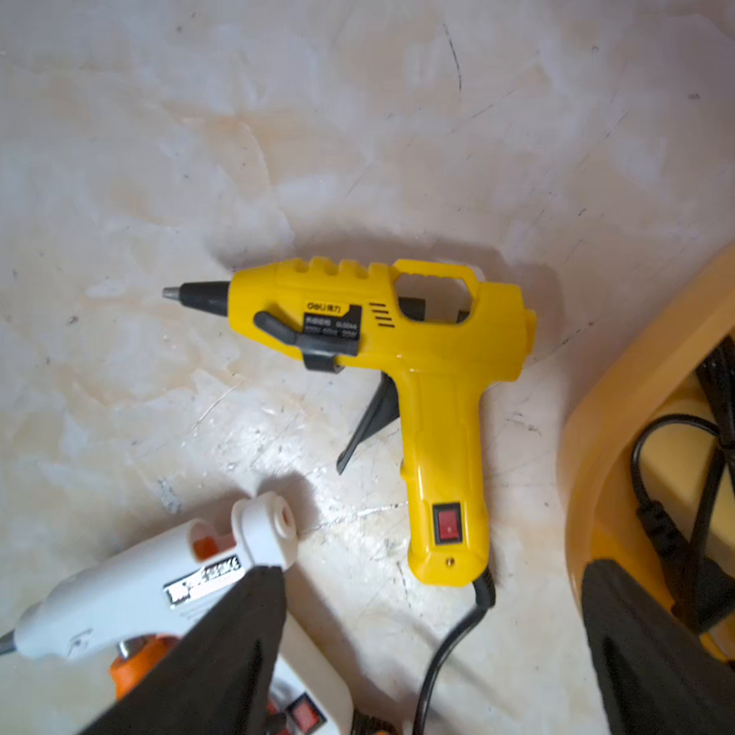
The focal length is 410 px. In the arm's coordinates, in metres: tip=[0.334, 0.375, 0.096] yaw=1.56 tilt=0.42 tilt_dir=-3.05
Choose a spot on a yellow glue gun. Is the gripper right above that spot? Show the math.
Yellow glue gun: at (328, 312)
Spot straight below the gripper: (436, 500)
Offset right in the image ≈ -0.039 m
Offset up in the image ≈ 0.065 m
Image right, in the arm's axes = (cos(yaw), sin(yaw)) = (cos(1.56), sin(1.56)) = (0.011, 1.000)
Image up, in the arm's axes = (-sin(yaw), cos(yaw)) = (-1.000, 0.011)
Move = offset right · image right + offset up · image up = -0.039 · (0.011, 1.000) + 0.065 · (-1.000, 0.011) = (-0.065, -0.038) m
Target = tip + move = (0.334, 0.375) + (-0.065, -0.038) = (0.269, 0.337) m
Distance to move = √((-0.065)² + (-0.038)²) = 0.075 m
Lined up (within 0.02 m)? 0.075 ≥ 0.02, so no
